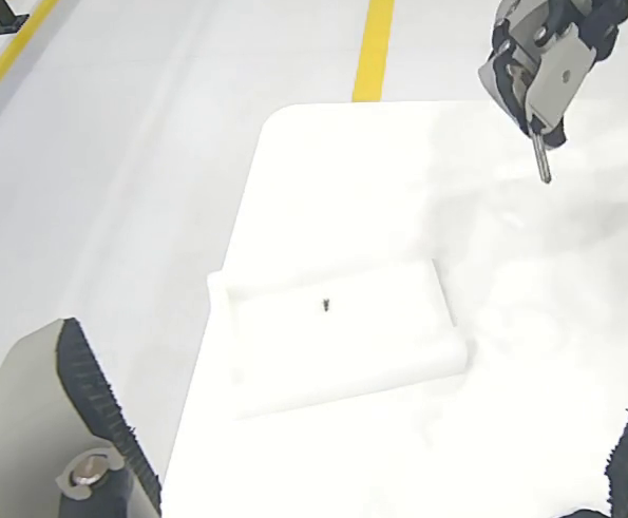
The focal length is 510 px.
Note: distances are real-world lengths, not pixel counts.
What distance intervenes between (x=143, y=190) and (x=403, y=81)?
961 mm

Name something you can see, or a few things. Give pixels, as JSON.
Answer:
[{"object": "key", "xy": [539, 149]}]

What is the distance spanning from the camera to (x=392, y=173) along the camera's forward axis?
26.99 inches

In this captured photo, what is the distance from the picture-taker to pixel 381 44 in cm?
200.4

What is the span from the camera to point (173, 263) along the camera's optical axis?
1527 mm

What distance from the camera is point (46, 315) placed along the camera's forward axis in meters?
1.49

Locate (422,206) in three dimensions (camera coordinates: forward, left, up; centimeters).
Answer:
(64.1, -13.6, 6.5)

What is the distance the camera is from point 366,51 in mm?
1998

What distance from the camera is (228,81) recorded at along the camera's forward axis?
6.680 ft

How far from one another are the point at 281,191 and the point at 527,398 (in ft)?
1.34

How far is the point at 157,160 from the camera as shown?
1.83m

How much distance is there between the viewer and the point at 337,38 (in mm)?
2077

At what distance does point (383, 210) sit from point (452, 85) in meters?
1.31

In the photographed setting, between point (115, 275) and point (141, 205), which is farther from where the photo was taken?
point (141, 205)

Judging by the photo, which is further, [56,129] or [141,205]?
[56,129]

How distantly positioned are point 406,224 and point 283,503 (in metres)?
0.35

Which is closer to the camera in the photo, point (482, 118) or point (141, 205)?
point (482, 118)

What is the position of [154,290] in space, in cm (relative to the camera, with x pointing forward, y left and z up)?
(147.5, 45.0, -9.2)
